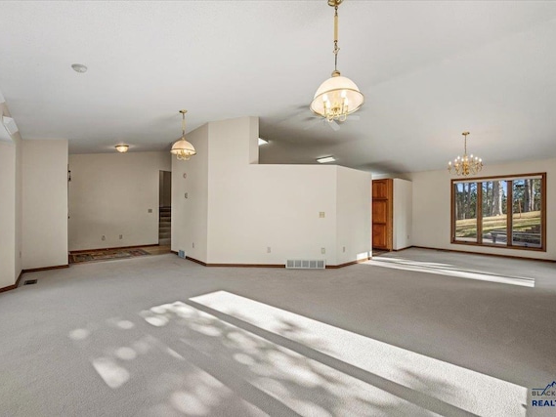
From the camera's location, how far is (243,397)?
1.96 m

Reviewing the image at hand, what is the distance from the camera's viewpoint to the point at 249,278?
5.21 metres

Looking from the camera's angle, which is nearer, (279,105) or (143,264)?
(279,105)

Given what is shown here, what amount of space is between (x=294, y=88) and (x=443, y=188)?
6.70 m

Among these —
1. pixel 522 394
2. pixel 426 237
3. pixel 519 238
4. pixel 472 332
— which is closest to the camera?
pixel 522 394

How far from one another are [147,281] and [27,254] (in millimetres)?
2862

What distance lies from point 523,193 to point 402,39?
6858 millimetres

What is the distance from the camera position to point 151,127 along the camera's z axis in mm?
6048

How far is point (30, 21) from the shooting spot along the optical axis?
2.50 meters

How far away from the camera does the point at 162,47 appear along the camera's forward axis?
3090 millimetres

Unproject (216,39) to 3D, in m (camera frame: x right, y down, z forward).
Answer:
(-0.65, -1.79, 3.07)

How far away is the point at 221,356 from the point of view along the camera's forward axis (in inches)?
98.4

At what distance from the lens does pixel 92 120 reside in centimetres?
514

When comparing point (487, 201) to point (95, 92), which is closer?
point (95, 92)

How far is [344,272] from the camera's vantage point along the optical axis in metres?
5.79

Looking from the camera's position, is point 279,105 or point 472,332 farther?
point 279,105

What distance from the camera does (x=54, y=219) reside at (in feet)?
20.0

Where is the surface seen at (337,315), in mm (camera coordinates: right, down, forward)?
(718, 1286, 3441)

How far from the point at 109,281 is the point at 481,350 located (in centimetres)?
534

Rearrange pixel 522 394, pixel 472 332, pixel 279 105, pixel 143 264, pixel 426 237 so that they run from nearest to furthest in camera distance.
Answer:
1. pixel 522 394
2. pixel 472 332
3. pixel 279 105
4. pixel 143 264
5. pixel 426 237

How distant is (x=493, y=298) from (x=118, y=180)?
9.57 meters

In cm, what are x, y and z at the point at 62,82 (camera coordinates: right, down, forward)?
(-262, -153, 358)

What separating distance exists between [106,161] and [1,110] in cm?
521
